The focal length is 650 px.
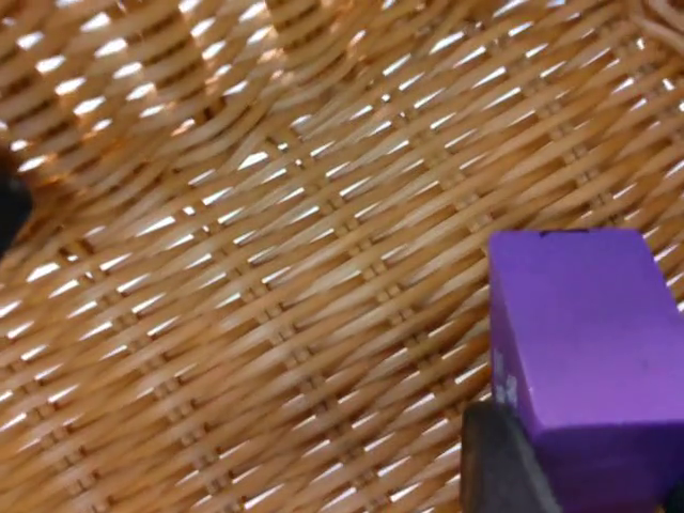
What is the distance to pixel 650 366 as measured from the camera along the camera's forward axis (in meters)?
0.098

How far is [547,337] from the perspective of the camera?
104 millimetres

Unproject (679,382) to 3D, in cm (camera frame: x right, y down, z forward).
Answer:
(5.0, 1.6, 9.6)

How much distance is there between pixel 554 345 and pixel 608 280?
0.060 feet

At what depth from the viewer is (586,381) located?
0.321 ft

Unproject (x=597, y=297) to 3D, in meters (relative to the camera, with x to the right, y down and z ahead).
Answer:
(0.043, 0.004, 0.109)

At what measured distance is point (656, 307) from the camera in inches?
4.18

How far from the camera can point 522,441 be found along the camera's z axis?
98 millimetres

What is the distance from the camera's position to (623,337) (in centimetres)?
10.2

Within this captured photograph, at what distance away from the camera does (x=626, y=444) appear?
3.85 inches

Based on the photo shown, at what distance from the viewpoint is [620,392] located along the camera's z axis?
0.096 metres

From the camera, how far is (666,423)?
93 millimetres

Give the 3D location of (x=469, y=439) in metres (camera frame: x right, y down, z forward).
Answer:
(0.021, 0.027, 0.106)
